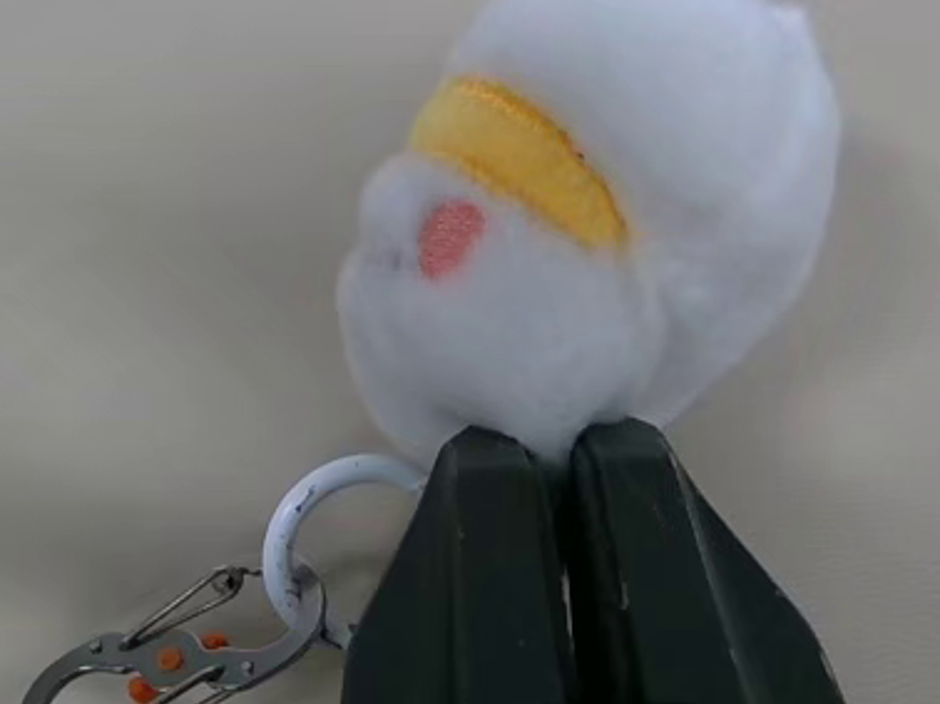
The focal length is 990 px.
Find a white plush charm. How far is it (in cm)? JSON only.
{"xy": [620, 190], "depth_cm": 8.8}
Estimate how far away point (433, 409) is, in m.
0.091
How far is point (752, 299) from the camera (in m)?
0.094
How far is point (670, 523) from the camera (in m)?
0.071
